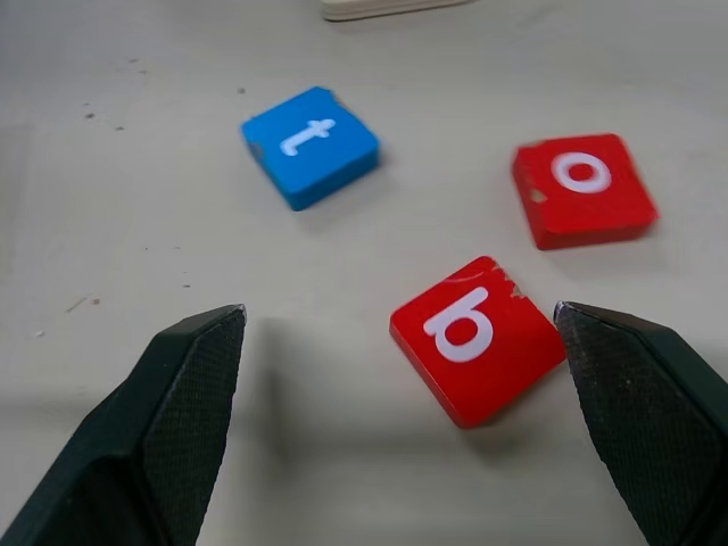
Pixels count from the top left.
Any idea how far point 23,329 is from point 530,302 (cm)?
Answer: Roughly 13.0 cm.
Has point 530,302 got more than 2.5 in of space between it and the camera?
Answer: Yep.
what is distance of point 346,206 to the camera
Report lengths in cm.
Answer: Roughly 12.9 cm.
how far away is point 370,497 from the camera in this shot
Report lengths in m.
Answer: Roughly 0.096 m.
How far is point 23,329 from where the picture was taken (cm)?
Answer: Roughly 11.8 cm.
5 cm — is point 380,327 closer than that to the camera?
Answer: Nope.
